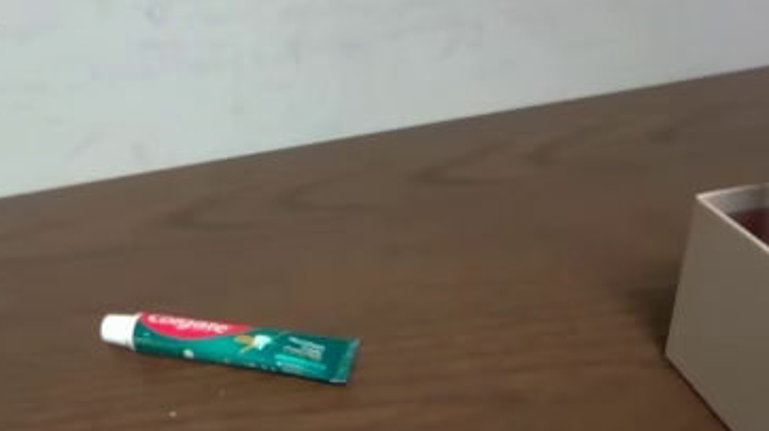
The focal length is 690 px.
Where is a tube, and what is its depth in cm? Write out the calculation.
Location: (283, 351)
Edges: (100, 328), (351, 362)
Size in pixels = sqrt((351 - 100)^2 + (362 - 328)^2) = 253 px
True size: about 14.4 cm
Depth = focal length * true size / size in pixels = 690 * 14.4 / 253 = 39.3 cm
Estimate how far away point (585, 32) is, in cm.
60.9
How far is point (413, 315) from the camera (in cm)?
39.7
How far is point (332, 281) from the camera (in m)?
0.437
